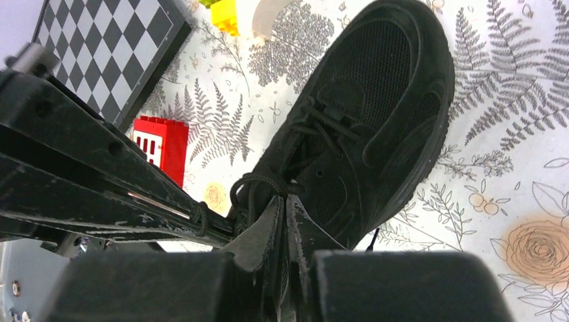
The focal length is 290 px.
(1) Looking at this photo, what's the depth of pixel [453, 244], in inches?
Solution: Approx. 8.3 in.
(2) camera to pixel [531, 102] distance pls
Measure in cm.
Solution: Approx. 18.6 cm.
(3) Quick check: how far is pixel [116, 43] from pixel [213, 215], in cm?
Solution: Approx. 34.9 cm.
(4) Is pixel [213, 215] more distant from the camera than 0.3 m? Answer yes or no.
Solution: No.
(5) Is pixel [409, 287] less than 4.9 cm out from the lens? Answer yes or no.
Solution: Yes.
